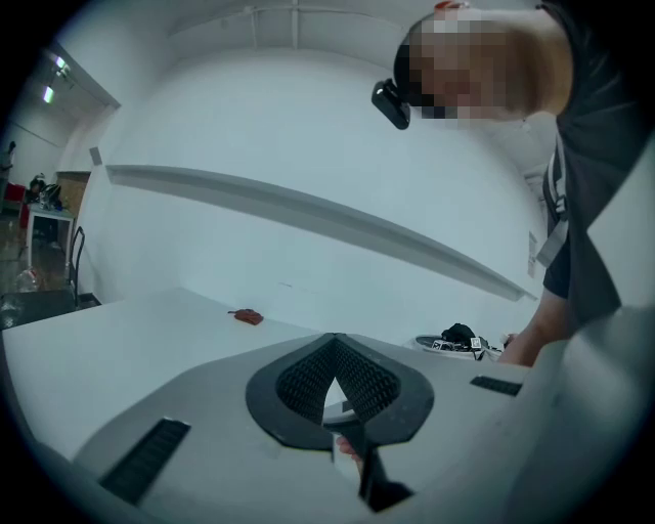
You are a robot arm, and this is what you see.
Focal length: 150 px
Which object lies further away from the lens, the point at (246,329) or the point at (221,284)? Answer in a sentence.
Of the point at (246,329) and the point at (221,284), the camera is farther from the point at (221,284).
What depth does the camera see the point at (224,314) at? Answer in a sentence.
The point at (224,314) is at a depth of 26.6 in.
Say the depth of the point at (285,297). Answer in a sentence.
In camera coordinates, the point at (285,297) has a depth of 29.3 in.
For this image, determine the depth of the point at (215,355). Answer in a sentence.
The scene depth at the point at (215,355) is 16.6 in.
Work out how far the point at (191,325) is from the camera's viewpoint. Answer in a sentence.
From the lens, the point at (191,325) is about 19.8 in away.
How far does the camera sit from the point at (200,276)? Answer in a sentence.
The point at (200,276) appears at a camera distance of 28.5 in.
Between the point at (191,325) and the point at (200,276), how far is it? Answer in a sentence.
In the real scene, the point at (200,276) and the point at (191,325) are separated by 12.7 in, point to point.
